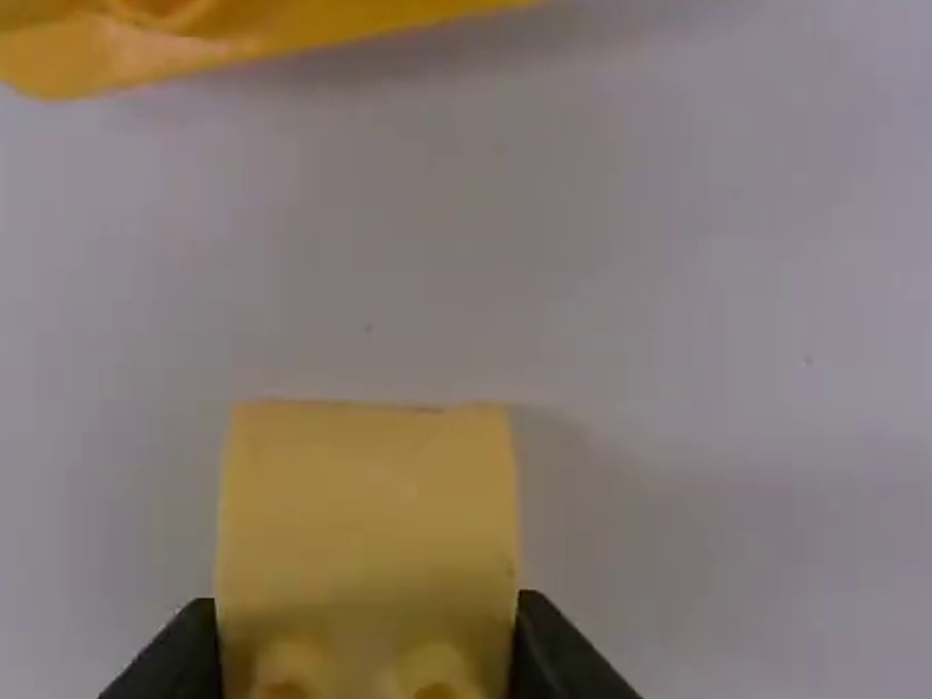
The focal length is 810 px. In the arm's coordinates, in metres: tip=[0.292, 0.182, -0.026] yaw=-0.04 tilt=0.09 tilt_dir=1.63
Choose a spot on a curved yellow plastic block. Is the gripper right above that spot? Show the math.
Curved yellow plastic block: at (365, 510)
Spot straight below the gripper: (371, 640)
Offset right in the image ≈ -0.001 m
Offset up in the image ≈ 0.021 m
Image right, in the arm's axes = (cos(yaw), sin(yaw)) = (cos(-0.04), sin(-0.04)) = (0.999, -0.040)
Image up, in the arm's axes = (-sin(yaw), cos(yaw)) = (0.040, 0.999)
Move = offset right × image right + offset up × image up = -0.001 × (0.999, -0.040) + 0.021 × (0.040, 0.999) = (0.000, 0.021) m
Goal = tip + move = (0.292, 0.182) + (0.000, 0.021) = (0.292, 0.203) m
Length of the move = √(0.000² + 0.021²) = 0.021 m
Lined up (within 0.02 m)? 0.021 ≥ 0.02, so no
